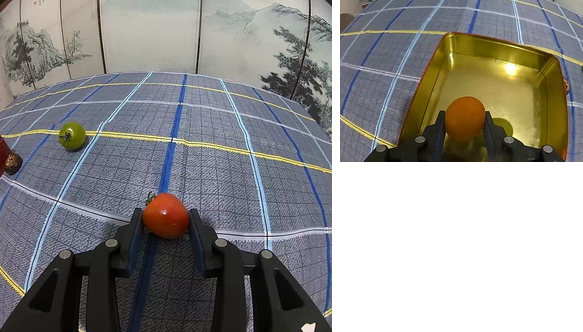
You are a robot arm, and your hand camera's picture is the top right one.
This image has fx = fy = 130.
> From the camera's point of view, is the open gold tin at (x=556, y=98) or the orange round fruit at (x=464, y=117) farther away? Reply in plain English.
the open gold tin
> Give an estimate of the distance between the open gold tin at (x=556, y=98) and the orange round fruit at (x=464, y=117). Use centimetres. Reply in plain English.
Around 14.0 cm, point to point.
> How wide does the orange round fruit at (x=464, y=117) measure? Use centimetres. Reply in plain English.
Maybe 3.3 cm.
